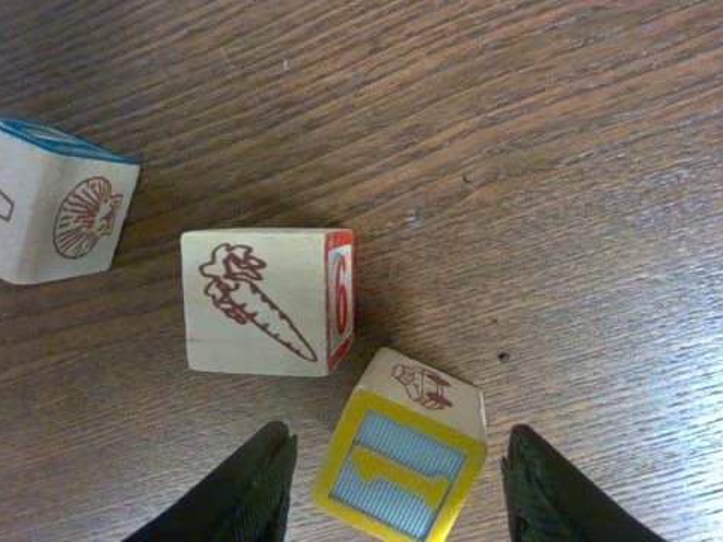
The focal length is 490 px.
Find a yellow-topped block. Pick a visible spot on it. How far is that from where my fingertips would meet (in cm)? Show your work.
Where the fingertips would meet: at (395, 448), depth ≈ 9.5 cm
Yellow-topped block: at (408, 444), depth ≈ 10.0 cm
Ahead = object depth − fingertip depth = 10.0 − 9.5 = 0.5 cm
Right of the fingertips ≈ 0.3 cm
Down from the fingertips ≈ 0.1 cm
Distance = √(ahead² + right² + down²) = √(0.5² + 0.3² + 0.1²) = 0.6 cm
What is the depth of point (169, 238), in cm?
13.7
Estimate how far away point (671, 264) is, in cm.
12.3
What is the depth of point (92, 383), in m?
0.145
